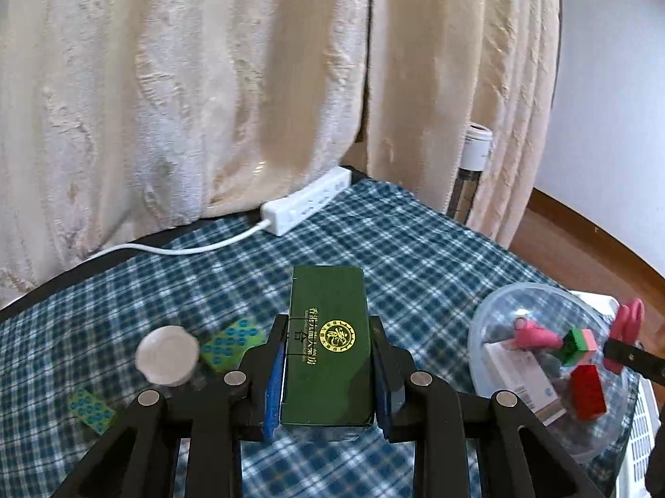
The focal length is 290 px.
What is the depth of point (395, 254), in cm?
38.3
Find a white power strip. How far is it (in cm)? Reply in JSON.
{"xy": [306, 201], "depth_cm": 43.0}
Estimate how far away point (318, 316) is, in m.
0.11
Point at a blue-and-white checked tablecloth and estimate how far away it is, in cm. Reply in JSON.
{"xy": [372, 248], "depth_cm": 39.1}
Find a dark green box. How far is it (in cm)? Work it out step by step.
Position in the image: (329, 348)
Edges: (286, 353), (370, 353)
Apparent span = 370 - 286 = 84 px
Real span ≈ 2.9 cm
Depth = focal length · real span / apparent span = 290 · 2.9 / 84 = 10.0 cm
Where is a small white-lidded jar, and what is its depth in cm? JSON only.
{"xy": [167, 355], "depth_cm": 22.9}
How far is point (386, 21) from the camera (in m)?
0.41
